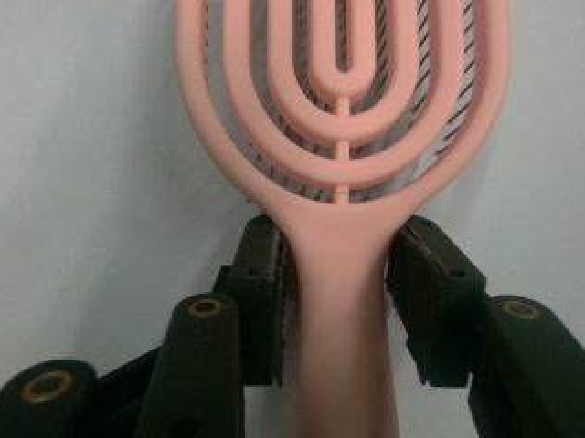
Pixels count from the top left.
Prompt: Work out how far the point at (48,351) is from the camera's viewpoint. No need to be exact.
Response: 12 centimetres

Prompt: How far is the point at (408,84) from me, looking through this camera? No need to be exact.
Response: 8 centimetres

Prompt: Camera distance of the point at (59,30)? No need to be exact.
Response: 13 centimetres

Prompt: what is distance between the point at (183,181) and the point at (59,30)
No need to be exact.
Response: 7 centimetres

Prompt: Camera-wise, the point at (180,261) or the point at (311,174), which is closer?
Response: The point at (311,174)

